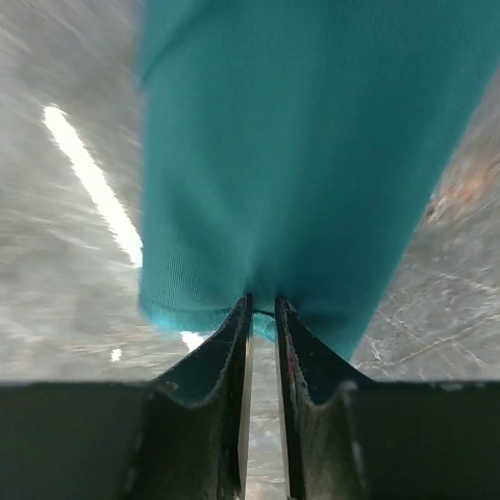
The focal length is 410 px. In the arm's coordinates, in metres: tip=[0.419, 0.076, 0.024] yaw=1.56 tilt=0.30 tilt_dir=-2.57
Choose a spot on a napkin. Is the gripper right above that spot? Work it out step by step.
Napkin: at (302, 156)
Where the gripper would land: (263, 307)
Error right in the picture ≈ 0.011 m
Error up in the picture ≈ 0.056 m
Picture right, in the arm's axes = (cos(yaw), sin(yaw)) = (cos(1.56), sin(1.56)) = (0.011, 1.000)
Picture up, in the arm's axes = (-sin(yaw), cos(yaw)) = (-1.000, 0.011)
Move = error right × picture right + error up × picture up = 0.011 × (0.011, 1.000) + 0.056 × (-1.000, 0.011) = (-0.056, 0.012) m
Goal = tip + move = (0.419, 0.076) + (-0.056, 0.012) = (0.363, 0.088) m
Length of the move = √((-0.056)² + 0.012²) = 0.057 m
Lined up (within 0.02 m)? 0.057 ≥ 0.02, so no
